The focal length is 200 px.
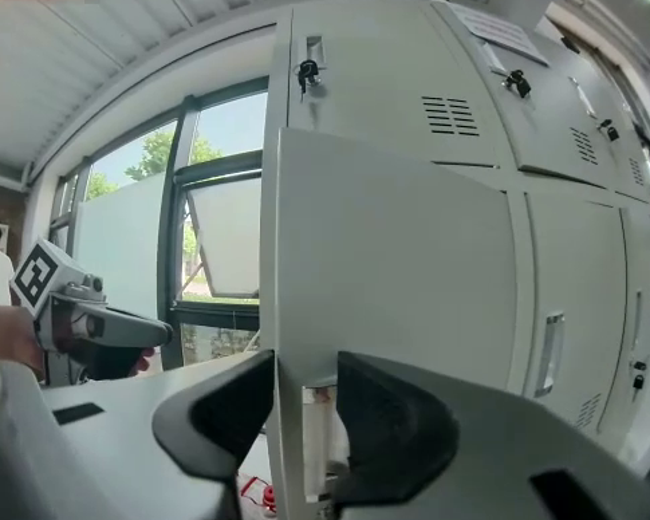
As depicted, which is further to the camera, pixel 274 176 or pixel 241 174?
pixel 241 174

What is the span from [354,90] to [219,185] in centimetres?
116.1

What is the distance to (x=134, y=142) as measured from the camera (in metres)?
1.223

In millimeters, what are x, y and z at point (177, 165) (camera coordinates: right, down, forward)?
(-928, -603, 1023)

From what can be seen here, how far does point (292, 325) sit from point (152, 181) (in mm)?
1736

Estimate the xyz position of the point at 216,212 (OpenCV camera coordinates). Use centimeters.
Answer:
(-67.6, -29.8, 114.2)

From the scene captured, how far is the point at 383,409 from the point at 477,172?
0.255 m

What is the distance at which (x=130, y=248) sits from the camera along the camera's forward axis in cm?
112.2

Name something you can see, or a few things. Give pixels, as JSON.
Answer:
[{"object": "door", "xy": [405, 267]}]

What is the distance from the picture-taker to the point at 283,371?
0.099 m

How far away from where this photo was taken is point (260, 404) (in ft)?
0.265

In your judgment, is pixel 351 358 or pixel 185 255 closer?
pixel 351 358

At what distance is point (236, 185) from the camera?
1.106 meters

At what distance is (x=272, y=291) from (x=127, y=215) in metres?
1.786

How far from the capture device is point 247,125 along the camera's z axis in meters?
1.109

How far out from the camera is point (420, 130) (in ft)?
0.672

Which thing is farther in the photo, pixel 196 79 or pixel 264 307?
pixel 196 79

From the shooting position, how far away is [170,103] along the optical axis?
1072 mm
